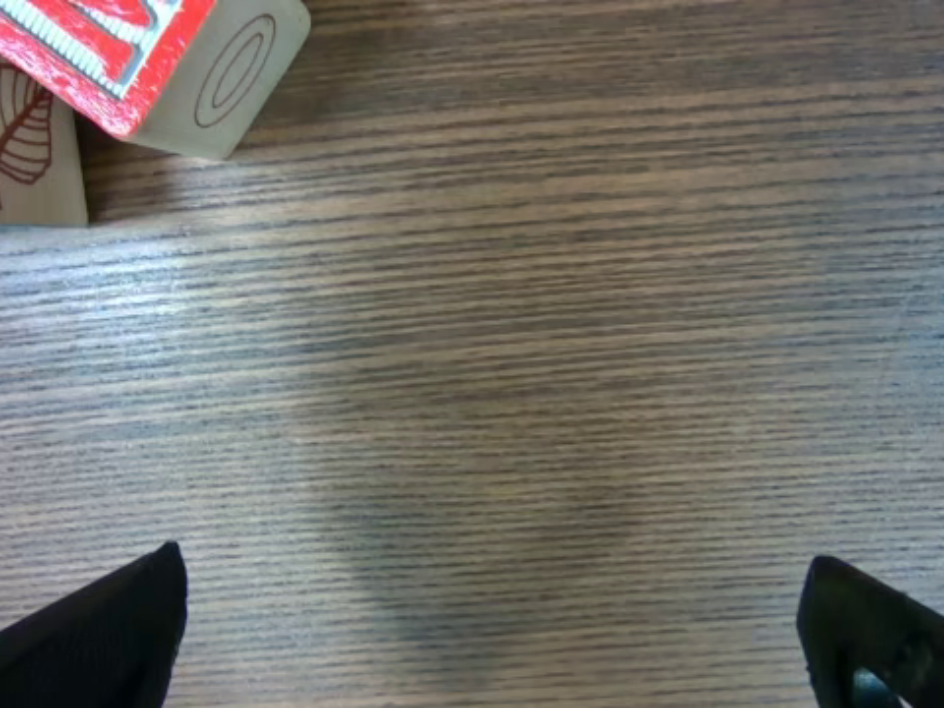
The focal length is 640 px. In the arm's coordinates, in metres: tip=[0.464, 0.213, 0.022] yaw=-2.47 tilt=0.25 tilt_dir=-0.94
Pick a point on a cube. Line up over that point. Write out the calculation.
Cube: pixel (170, 67)
Where the gripper would land: (491, 503)
Gap right in the picture ~ -0.041 m
Gap up in the picture ~ 0.072 m
Picture right, in the arm's axes = (cos(yaw), sin(yaw)) = (cos(-2.47), sin(-2.47)) = (-0.783, -0.622)
Picture up, in the arm's axes = (-sin(yaw), cos(yaw)) = (0.622, -0.783)
Move = gap right * picture right + gap up * picture up = -0.041 * (-0.783, -0.622) + 0.072 * (0.622, -0.783) = (0.077, -0.031) m
Goal = tip + move = (0.464, 0.213) + (0.077, -0.031) = (0.541, 0.182) m
Distance to move = sqrt(0.077**2 + (-0.031)**2) = 0.083 m
Already lined up (within 0.02 m)? 0.083 >= 0.02, so no
